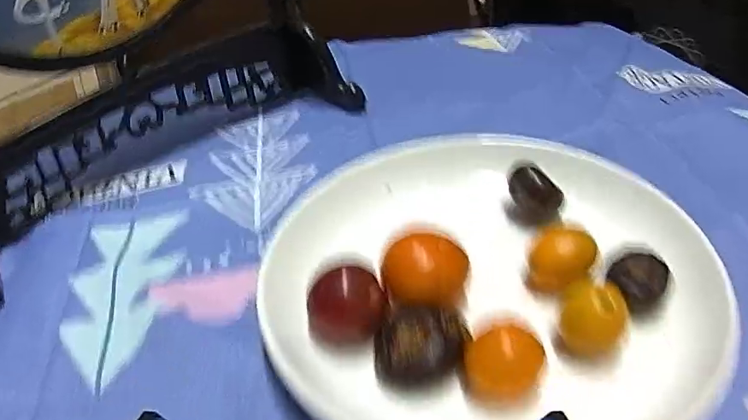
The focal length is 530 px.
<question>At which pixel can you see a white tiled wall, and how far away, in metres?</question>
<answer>There isn't a white tiled wall in this view.</answer>
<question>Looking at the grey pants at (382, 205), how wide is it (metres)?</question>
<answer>The camera can't see the grey pants from here.</answer>
